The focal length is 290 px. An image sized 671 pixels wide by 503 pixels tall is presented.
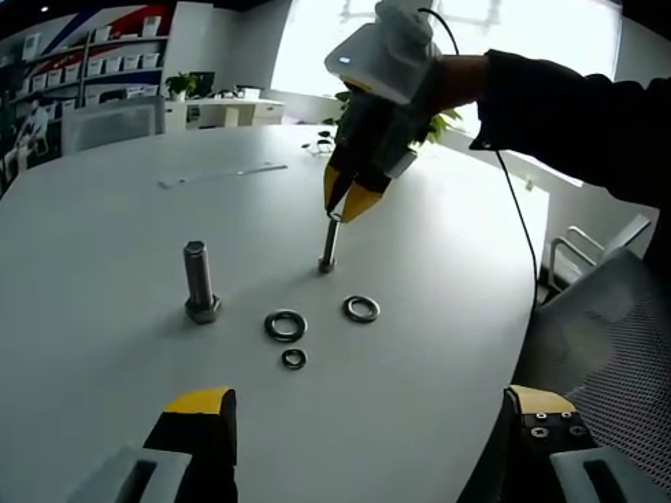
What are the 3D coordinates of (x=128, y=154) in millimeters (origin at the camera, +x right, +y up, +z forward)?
(-592, 280, 632)

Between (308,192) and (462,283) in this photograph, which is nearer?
(462,283)

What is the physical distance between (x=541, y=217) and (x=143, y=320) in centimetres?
110.3

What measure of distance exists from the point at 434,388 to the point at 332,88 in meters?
3.98

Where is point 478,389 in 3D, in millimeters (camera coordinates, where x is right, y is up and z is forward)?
(124, -121, 210)

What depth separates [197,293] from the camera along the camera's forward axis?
0.21 metres

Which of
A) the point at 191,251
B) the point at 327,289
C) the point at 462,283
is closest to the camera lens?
the point at 191,251

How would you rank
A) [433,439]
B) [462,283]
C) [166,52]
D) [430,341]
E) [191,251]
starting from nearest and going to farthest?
[433,439] < [191,251] < [430,341] < [462,283] < [166,52]

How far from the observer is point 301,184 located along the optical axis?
0.57m

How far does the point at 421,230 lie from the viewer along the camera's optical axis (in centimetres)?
47.9

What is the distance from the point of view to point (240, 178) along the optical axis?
54.6 cm

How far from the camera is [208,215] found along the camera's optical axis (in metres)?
0.40

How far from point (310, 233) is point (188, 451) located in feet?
1.13

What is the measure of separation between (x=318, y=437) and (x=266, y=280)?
171 millimetres

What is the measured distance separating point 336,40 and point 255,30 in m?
1.83

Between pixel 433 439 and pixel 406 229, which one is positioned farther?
pixel 406 229

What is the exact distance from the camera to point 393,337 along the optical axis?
0.25 metres

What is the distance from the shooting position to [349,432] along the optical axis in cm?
16.6

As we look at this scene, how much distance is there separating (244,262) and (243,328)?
0.324ft

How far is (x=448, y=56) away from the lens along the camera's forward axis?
0.656 feet

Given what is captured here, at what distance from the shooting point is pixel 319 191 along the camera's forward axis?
0.56 metres

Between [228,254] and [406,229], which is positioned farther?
[406,229]

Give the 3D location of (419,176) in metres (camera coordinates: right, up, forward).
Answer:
(0.259, 0.238, 0.856)
